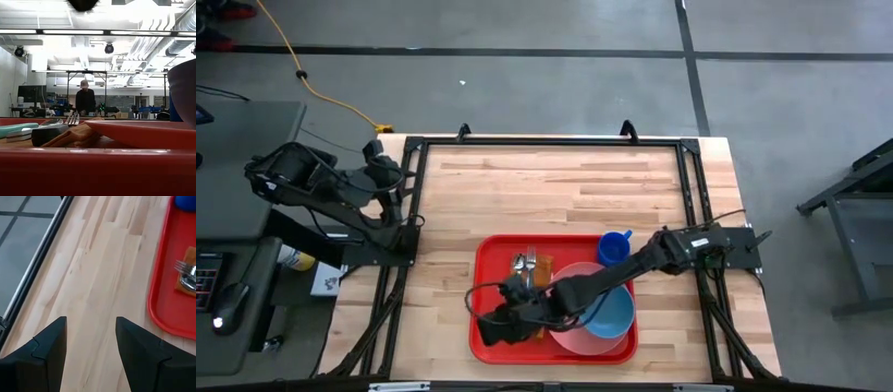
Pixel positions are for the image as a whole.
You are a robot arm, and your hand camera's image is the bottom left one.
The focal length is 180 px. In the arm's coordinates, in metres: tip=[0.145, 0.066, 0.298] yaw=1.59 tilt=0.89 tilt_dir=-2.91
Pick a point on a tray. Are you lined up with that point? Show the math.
Tray: pixel (174, 313)
Spot straight below the gripper: (121, 374)
Gap right in the image ≈ 0.131 m
Gap up in the image ≈ 0.118 m
Image right, in the arm's axes = (cos(yaw), sin(yaw)) = (cos(1.59), sin(1.59)) = (-0.019, 1.000)
Image up, in the arm's axes = (-sin(yaw), cos(yaw)) = (-1.000, -0.019)
Move = gap right × image right + gap up × image up = 0.131 × (-0.019, 1.000) + 0.118 × (-1.000, -0.019) = (-0.120, 0.129) m
New position = tip + move = (0.145, 0.066) + (-0.120, 0.129) = (0.025, 0.195) m
Distance to move = √((-0.120)² + 0.129²) = 0.176 m
Lined up (within 0.02 m)? 0.176 ≥ 0.02, so no
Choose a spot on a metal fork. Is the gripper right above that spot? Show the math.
Metal fork: pixel (190, 269)
Spot straight below the gripper: (121, 374)
Gap right in the image ≈ 0.186 m
Gap up in the image ≈ 0.214 m
Image right, in the arm's axes = (cos(yaw), sin(yaw)) = (cos(1.59), sin(1.59)) = (-0.019, 1.000)
Image up, in the arm's axes = (-sin(yaw), cos(yaw)) = (-1.000, -0.019)
Move = gap right × image right + gap up × image up = 0.186 × (-0.019, 1.000) + 0.214 × (-1.000, -0.019) = (-0.218, 0.182) m
New position = tip + move = (0.145, 0.066) + (-0.218, 0.182) = (-0.073, 0.248) m
Distance to move = √((-0.218)² + 0.182²) = 0.284 m
Lined up (within 0.02 m)? 0.284 ≥ 0.02, so no
